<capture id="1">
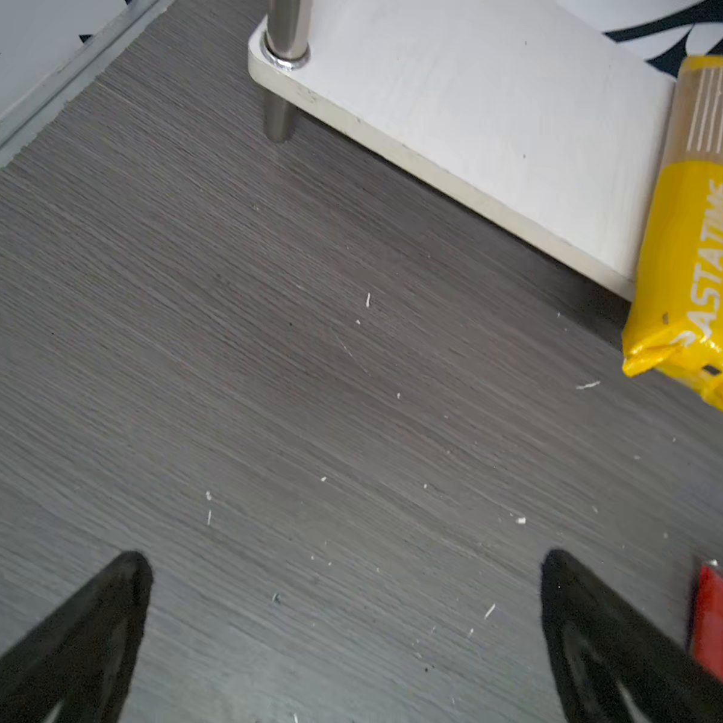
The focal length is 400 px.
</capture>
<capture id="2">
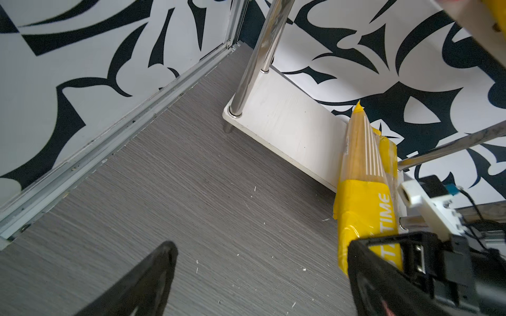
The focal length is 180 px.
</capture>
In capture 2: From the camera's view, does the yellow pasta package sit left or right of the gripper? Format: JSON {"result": "right"}
